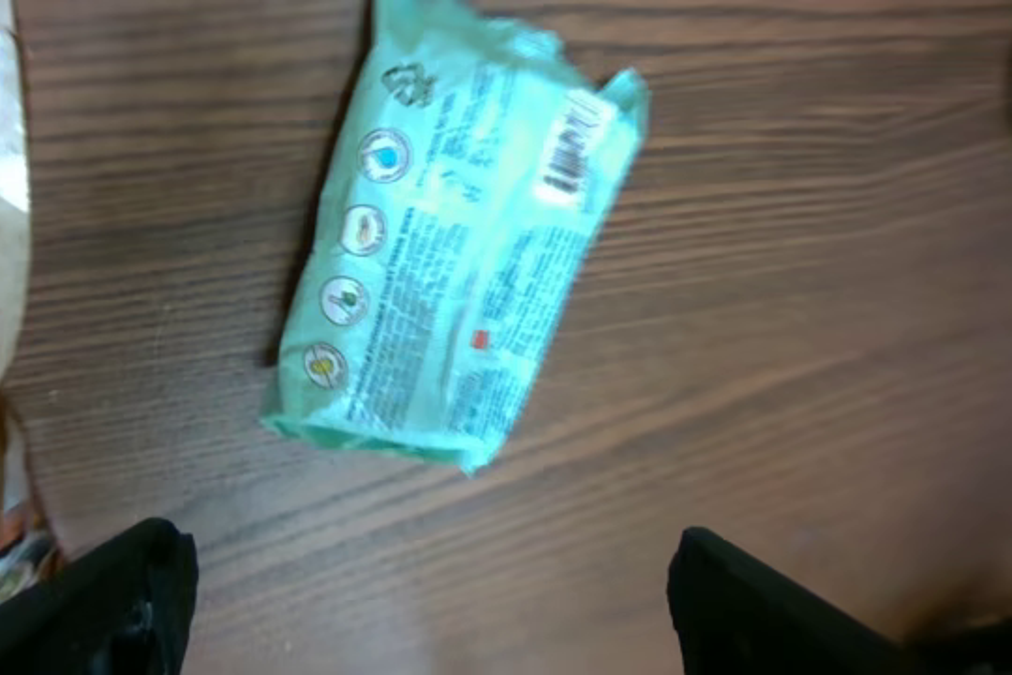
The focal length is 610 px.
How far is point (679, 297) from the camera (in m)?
0.210
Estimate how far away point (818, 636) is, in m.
0.062
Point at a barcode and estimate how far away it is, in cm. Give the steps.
Location: (580, 124)
Endpoints: (552, 202), (591, 94)
Apparent size = √((591 − 552)² + (202 − 94)²) = 115 px
Actual size ≈ 2.9 cm
Depth = focal length × actual size ÷ apparent size = 610 × 2.9 ÷ 115 = 15.4 cm
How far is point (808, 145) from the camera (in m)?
0.196
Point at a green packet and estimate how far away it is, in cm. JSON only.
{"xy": [484, 156], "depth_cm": 15.2}
